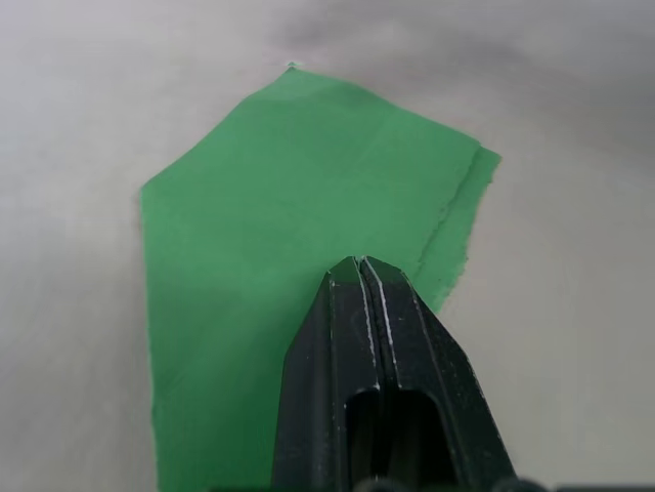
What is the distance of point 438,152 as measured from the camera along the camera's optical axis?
135 millimetres

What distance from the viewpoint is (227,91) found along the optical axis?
151 millimetres

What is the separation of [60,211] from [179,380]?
0.220ft

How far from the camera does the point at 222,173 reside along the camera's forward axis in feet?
0.41

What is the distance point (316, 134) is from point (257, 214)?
4.0 cm

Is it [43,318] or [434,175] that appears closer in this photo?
[43,318]

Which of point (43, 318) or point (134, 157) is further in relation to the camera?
point (134, 157)

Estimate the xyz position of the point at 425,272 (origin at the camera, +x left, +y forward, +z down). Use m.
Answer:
(-0.026, 0.109, 0.007)

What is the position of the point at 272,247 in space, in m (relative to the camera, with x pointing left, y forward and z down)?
(0.014, 0.106, 0.001)

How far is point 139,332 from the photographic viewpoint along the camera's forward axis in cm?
9.4

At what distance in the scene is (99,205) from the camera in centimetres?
11.6

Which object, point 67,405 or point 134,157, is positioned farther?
point 134,157

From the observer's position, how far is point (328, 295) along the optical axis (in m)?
0.08

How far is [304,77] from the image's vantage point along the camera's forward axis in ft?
0.53

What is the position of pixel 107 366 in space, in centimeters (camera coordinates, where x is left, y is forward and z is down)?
(5.0, 9.1, 2.8)

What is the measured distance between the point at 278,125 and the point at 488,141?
0.08 meters

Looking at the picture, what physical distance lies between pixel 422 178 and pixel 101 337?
9.7 cm

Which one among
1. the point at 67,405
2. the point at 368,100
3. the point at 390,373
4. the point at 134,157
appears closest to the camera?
the point at 390,373

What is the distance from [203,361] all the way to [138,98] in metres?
0.11

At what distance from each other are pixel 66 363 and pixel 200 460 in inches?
1.66

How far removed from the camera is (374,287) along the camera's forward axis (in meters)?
0.07

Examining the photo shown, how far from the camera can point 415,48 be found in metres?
0.18

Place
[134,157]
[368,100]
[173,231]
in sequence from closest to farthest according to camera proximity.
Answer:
[173,231], [134,157], [368,100]
